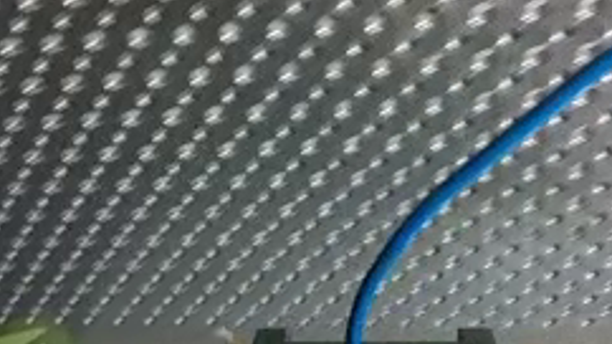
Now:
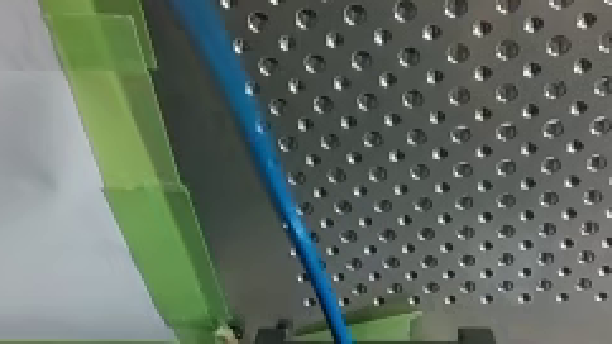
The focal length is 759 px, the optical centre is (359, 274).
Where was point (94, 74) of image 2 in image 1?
out of view
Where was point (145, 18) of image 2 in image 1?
out of view
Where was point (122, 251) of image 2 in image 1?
out of view
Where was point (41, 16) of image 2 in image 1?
out of view
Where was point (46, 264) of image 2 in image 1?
out of view
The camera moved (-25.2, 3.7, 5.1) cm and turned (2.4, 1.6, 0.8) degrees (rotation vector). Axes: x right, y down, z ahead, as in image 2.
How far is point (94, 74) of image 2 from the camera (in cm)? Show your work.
In image 1: out of view, so can't triangulate
Estimated depth ≈ 33.9 cm
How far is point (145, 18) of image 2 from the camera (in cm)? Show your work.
In image 1: out of view, so can't triangulate
Estimated depth ≈ 31.7 cm
